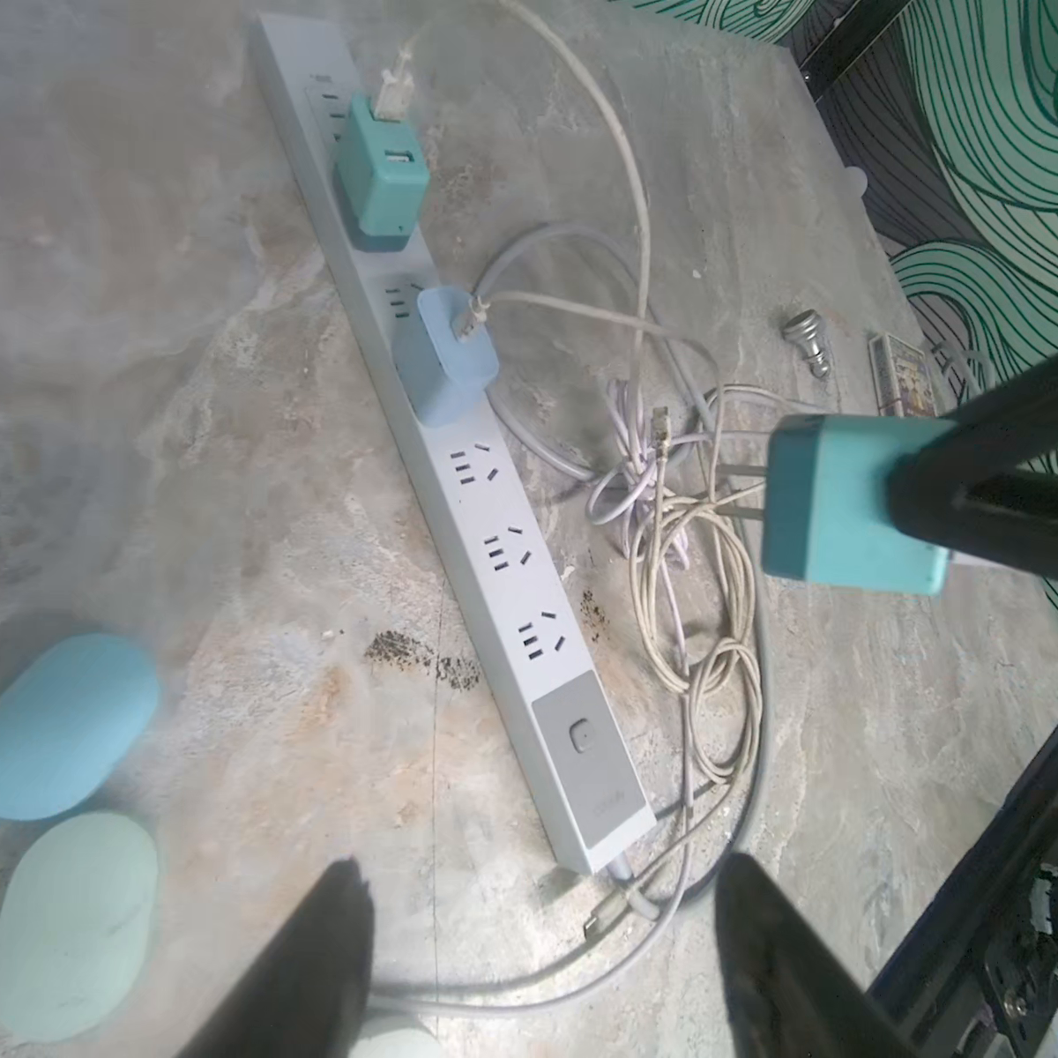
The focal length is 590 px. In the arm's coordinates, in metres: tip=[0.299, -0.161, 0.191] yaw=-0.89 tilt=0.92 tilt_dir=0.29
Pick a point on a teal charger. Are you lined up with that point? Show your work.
Teal charger: pixel (377, 156)
Where the gripper would land if lowered straight down: (342, 813)
Error right in the picture ≈ -0.026 m, after correcting for the viewing angle (in raw pixels, the point is right of the landing spot)
Error up in the picture ≈ 0.245 m
Picture right, in the arm's axes = (cos(yaw), sin(yaw)) = (cos(-0.89), sin(-0.89)) = (0.629, -0.777)
Picture up, in the arm's axes = (-sin(yaw), cos(yaw)) = (0.777, 0.629)
Move = error right · picture right + error up · picture up = -0.026 · (0.629, -0.777) + 0.245 · (0.777, 0.629) = (0.174, 0.174) m
Target = tip + move = (0.299, -0.161) + (0.174, 0.174) = (0.473, 0.013) m
Length of the move = √(0.174² + 0.174²) = 0.246 m
Lined up (within 0.02 m)? 0.246 ≥ 0.02, so no
